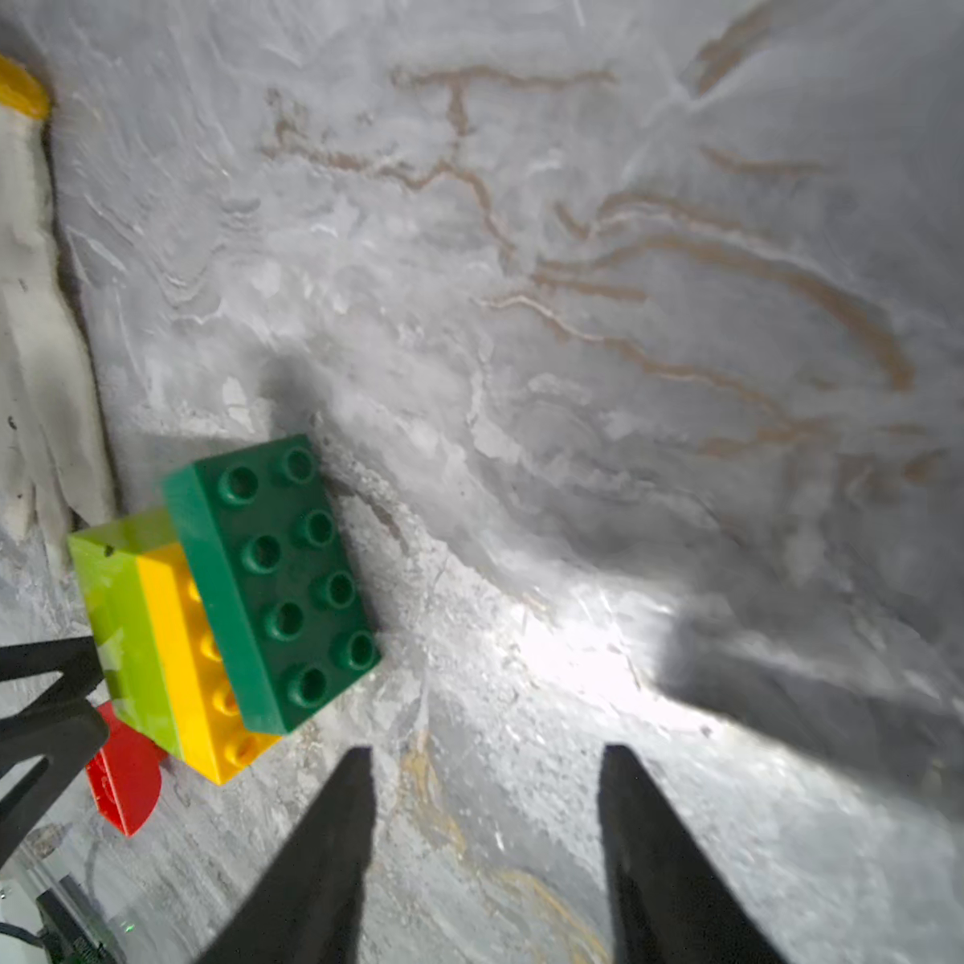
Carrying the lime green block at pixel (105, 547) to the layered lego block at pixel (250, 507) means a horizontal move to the right in the frame.
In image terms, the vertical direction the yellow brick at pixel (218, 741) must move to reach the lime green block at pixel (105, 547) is up.
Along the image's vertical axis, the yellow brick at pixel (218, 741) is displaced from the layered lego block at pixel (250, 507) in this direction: down.
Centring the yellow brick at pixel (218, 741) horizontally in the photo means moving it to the right.
